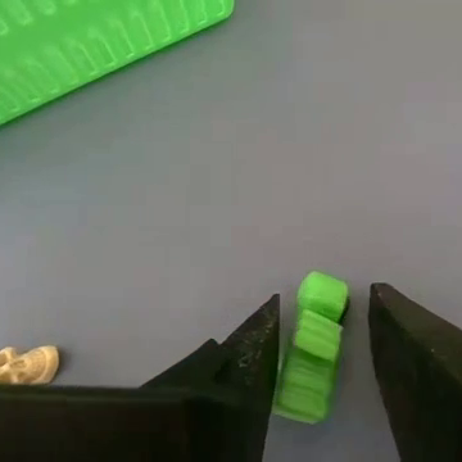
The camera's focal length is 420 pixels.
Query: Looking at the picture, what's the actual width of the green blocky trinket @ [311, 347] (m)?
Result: 0.011 m
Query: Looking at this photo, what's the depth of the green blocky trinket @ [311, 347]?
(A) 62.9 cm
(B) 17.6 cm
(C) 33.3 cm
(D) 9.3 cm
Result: D
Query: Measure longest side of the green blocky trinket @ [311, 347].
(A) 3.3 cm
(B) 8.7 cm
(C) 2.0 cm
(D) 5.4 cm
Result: A
